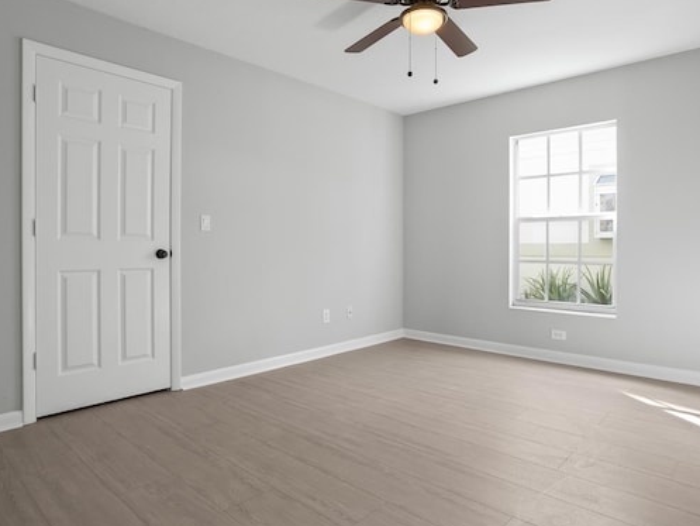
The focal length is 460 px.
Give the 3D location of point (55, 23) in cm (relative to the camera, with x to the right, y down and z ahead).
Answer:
(-185, -151, 295)

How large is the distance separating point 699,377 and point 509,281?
1.72 m

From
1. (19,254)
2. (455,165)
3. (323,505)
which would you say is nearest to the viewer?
(323,505)

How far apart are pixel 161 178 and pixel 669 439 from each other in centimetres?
369

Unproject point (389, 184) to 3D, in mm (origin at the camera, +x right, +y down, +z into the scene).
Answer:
(470, -929, 5345)

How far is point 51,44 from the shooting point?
2.94m

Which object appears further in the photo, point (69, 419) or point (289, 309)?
point (289, 309)

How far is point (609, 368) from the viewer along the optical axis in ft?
12.9

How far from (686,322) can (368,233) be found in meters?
3.03

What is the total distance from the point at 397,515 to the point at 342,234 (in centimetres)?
324

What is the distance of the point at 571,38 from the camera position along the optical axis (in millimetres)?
3264

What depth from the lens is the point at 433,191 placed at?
5.21 meters

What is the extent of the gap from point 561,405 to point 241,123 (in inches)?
130

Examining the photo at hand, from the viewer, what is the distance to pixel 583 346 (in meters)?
4.10

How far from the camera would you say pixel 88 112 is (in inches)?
122

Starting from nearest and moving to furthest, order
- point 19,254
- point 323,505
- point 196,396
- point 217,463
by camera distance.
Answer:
point 323,505 < point 217,463 < point 19,254 < point 196,396

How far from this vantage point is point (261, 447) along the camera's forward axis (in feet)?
8.30

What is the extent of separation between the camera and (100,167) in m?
3.16

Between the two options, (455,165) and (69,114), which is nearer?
(69,114)

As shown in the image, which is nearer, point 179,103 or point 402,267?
point 179,103

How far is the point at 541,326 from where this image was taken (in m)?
4.36

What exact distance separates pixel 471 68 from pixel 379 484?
10.9 feet

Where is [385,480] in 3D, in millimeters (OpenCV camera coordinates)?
(166, 998, 2145)
